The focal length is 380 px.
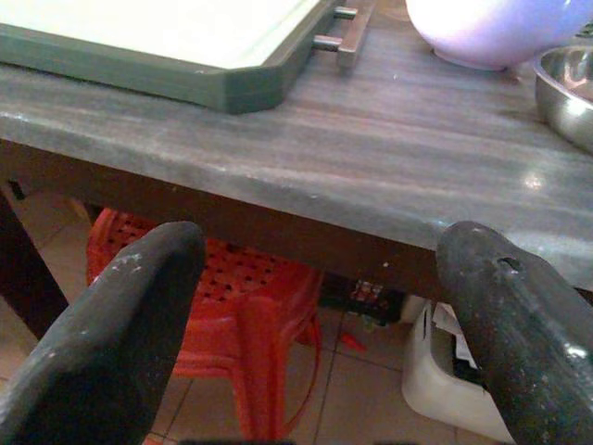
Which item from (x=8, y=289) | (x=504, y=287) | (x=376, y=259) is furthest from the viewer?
(x=8, y=289)

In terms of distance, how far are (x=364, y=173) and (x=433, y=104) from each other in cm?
9.1

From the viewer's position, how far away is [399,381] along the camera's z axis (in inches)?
33.00

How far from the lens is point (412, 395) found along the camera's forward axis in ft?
2.560

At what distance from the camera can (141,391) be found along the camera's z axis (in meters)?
0.065

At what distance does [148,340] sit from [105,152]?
13.6cm

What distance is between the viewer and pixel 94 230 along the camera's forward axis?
461mm

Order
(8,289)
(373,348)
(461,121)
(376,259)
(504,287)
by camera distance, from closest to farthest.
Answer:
(504,287), (376,259), (461,121), (8,289), (373,348)

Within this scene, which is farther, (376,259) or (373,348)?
(373,348)

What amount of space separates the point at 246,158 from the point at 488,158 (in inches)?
4.82

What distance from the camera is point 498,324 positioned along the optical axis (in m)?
0.073

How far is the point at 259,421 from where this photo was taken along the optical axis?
1.782 feet

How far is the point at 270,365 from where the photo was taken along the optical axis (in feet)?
1.525

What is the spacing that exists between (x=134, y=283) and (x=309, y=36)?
0.215 m

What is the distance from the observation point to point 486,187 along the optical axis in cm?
17.3

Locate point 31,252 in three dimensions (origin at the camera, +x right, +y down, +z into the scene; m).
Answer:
(-0.323, 0.036, 0.441)

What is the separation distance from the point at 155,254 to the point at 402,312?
0.872 metres

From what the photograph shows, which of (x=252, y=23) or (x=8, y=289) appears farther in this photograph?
(x=8, y=289)

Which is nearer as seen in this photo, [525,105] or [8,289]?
[525,105]

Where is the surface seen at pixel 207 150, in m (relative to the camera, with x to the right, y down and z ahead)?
(-0.043, -0.033, 0.172)

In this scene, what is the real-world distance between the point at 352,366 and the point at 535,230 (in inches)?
30.20

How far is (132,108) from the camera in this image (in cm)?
18.8

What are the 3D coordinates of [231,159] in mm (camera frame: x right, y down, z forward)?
(-32, -28, 169)
